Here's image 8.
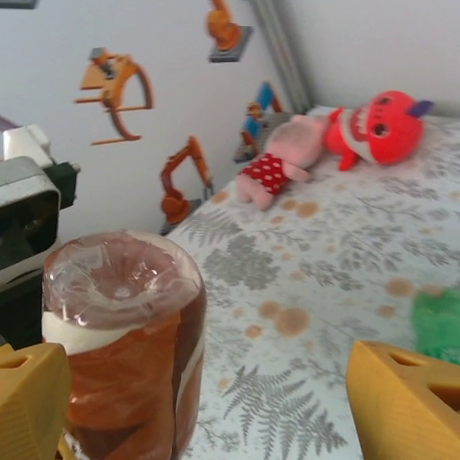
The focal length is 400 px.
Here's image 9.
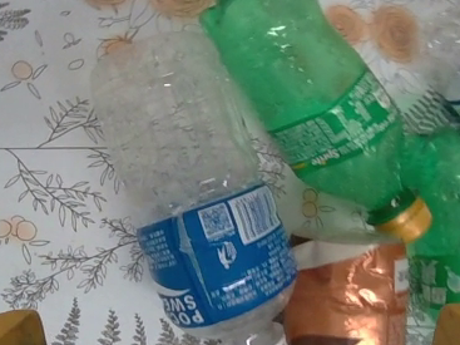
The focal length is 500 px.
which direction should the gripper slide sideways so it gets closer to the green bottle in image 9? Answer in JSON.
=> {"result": "right"}
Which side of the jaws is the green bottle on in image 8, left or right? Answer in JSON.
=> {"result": "right"}
